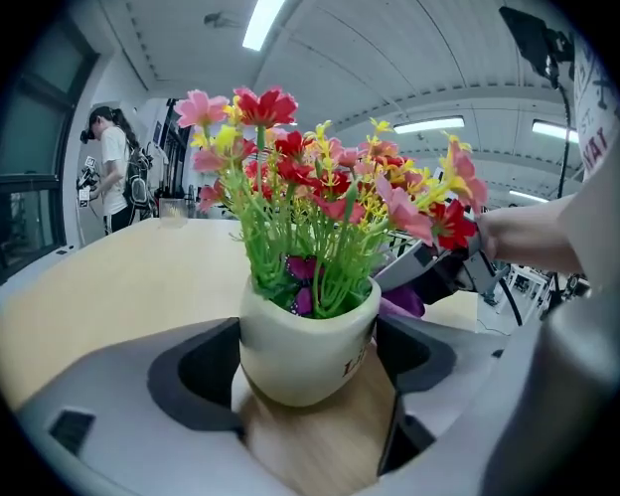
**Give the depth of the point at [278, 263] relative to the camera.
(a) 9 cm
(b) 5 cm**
a

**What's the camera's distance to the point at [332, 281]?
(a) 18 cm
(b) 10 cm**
b

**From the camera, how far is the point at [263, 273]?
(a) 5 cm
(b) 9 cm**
b

